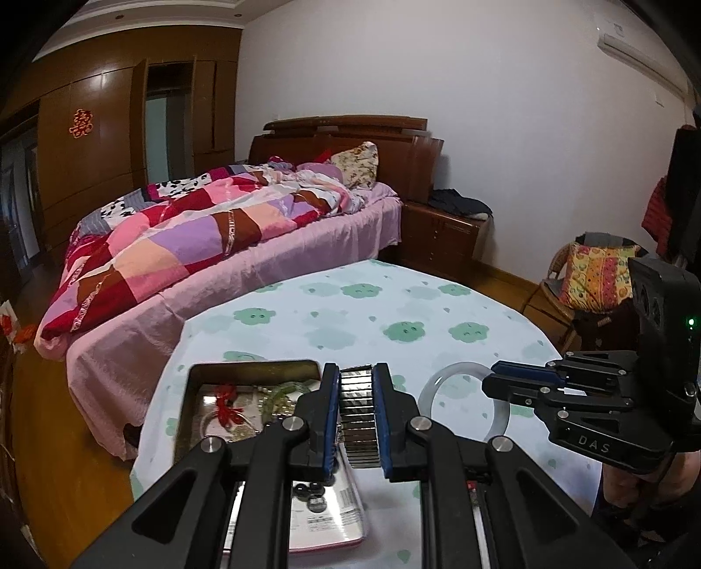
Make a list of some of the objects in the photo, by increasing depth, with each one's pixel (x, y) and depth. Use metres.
red string tassel: [225, 395]; 0.265 m
green bangle: [277, 393]; 0.267 m
bed: [139, 388]; 0.620 m
patchwork quilt: [137, 246]; 0.677 m
wooden nightstand: [434, 241]; 1.634 m
yellow patterned cushion: [358, 165]; 1.687 m

